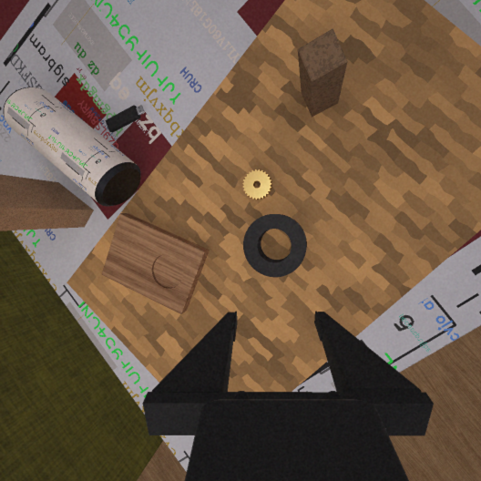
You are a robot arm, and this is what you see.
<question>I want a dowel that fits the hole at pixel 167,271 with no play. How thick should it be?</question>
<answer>4 cm</answer>
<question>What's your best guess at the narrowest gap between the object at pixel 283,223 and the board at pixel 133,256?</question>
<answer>4 cm</answer>
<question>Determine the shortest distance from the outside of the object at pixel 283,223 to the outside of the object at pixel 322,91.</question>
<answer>9 cm</answer>
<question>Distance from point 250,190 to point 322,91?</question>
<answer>10 cm</answer>
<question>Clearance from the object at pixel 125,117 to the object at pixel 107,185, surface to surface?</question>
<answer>1 cm</answer>
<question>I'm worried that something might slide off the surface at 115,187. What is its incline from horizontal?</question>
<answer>90°</answer>
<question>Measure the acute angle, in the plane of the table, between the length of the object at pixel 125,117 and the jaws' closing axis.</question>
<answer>20°</answer>
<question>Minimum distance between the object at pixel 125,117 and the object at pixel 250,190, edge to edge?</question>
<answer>13 cm</answer>
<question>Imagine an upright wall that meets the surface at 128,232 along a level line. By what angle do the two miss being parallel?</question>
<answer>90°</answer>
